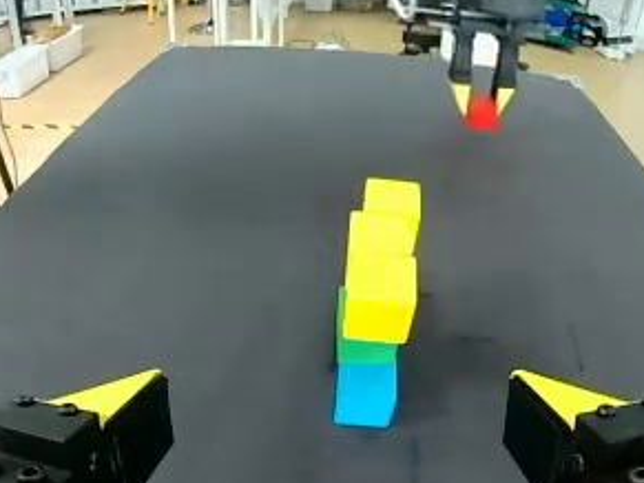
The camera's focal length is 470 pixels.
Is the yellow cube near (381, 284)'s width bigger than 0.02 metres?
Yep.
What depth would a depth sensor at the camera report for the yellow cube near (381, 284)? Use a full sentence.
The estimated depth of the yellow cube near (381, 284) from the camera is 0.204 metres.
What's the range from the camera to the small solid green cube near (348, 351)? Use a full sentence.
From where the picture was taken, the small solid green cube near (348, 351) is about 0.232 metres away.
